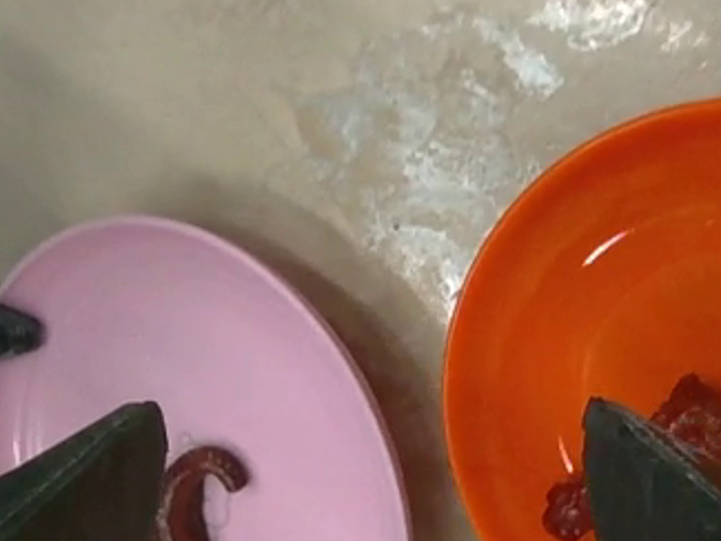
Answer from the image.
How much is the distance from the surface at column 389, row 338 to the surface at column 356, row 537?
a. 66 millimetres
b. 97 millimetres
a. 66 millimetres
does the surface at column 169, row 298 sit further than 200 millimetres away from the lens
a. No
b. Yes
b. Yes
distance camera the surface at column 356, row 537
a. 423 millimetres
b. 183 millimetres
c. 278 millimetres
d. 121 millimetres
c. 278 millimetres
